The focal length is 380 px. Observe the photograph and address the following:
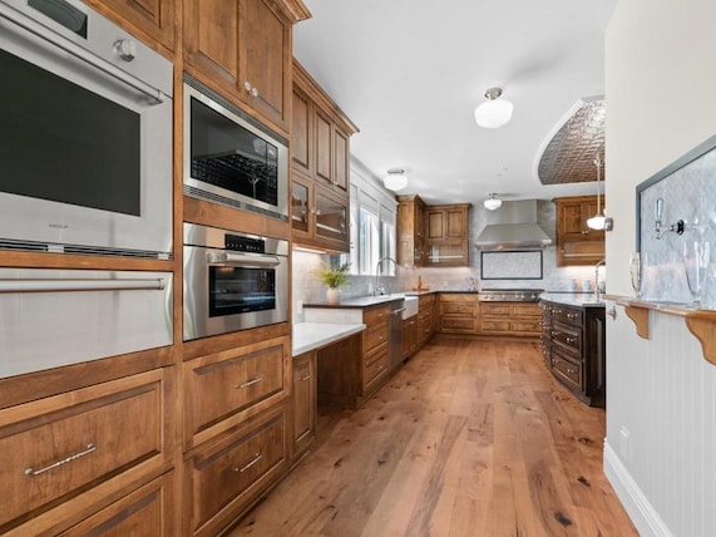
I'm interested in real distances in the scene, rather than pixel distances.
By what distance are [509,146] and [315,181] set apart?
2553 mm

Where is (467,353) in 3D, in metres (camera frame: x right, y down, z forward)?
(1.66, 1.29, 5.73)

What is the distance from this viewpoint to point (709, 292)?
46.2 inches

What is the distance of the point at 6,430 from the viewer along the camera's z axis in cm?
88

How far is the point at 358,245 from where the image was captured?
5031 millimetres

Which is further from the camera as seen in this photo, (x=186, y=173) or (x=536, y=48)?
(x=536, y=48)

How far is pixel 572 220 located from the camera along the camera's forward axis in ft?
22.3

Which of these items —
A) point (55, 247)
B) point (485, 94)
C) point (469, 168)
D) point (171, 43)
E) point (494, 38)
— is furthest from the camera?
point (469, 168)

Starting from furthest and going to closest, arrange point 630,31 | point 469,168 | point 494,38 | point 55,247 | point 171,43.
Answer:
1. point 469,168
2. point 494,38
3. point 630,31
4. point 171,43
5. point 55,247

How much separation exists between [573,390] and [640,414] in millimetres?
2135

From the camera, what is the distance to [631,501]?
176 centimetres

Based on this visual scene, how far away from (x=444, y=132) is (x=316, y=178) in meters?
1.70

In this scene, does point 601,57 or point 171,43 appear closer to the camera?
point 171,43

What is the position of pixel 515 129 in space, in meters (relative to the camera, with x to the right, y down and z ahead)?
(1.56, -1.37, 3.72)

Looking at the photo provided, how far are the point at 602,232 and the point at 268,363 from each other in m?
7.02

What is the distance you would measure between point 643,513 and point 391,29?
2.74 meters

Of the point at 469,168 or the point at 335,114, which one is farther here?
the point at 469,168

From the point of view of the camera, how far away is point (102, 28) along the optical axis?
1.07 meters

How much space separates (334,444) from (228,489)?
107 centimetres

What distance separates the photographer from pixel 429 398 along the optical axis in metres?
3.57

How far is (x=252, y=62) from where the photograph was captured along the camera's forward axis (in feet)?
5.83

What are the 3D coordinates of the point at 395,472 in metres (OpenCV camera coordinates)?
(0.22, 1.19, 2.21)

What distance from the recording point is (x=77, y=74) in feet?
3.34
